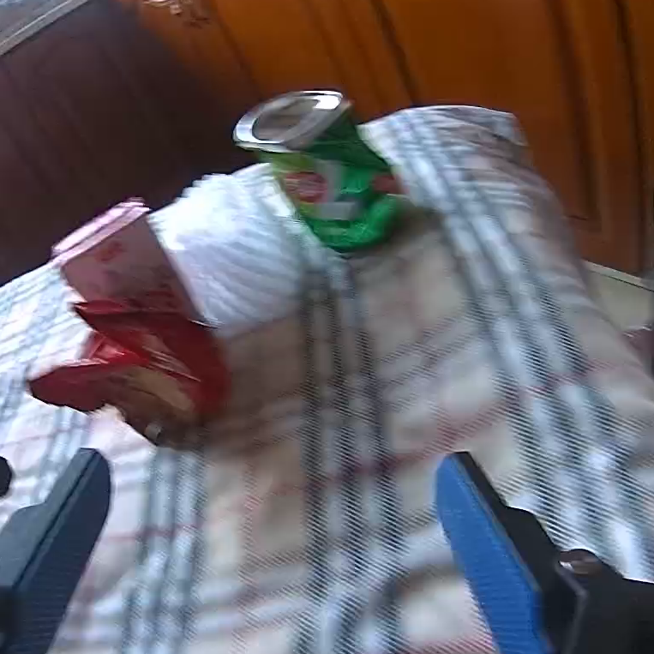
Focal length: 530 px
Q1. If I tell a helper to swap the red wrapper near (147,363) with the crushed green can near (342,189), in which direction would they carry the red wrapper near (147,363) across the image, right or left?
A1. right

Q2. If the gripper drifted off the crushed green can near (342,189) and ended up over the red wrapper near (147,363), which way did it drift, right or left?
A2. left

